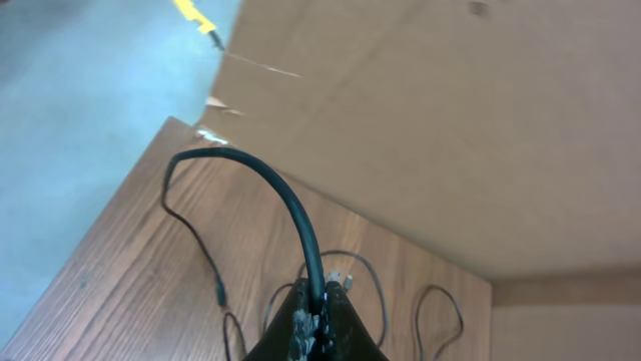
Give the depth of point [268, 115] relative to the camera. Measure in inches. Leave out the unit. 19.5
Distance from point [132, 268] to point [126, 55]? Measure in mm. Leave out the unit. 1240
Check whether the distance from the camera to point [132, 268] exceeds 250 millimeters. yes
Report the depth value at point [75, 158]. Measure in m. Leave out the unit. 1.149
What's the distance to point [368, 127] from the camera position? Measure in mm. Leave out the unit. 456
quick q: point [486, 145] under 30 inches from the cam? yes
